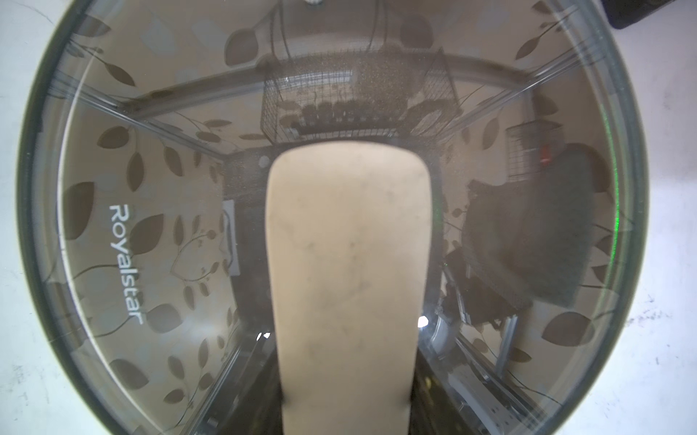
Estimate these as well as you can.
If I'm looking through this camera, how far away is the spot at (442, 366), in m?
0.132 m
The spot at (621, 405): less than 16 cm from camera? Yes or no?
No
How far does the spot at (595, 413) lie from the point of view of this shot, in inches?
9.5 in
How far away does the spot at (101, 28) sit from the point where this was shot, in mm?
83 mm
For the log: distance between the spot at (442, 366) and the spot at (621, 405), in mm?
264 mm
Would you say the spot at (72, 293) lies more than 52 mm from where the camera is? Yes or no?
Yes
